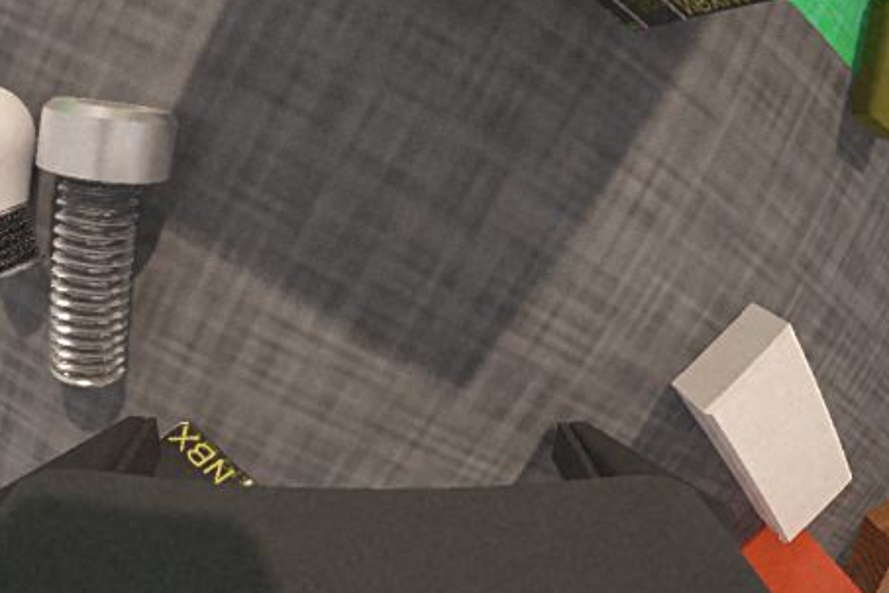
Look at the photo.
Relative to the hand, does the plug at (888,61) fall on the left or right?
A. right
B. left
A
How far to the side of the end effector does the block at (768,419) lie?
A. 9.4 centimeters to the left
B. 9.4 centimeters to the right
B
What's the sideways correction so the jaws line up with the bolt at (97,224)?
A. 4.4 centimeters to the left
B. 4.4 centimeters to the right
A
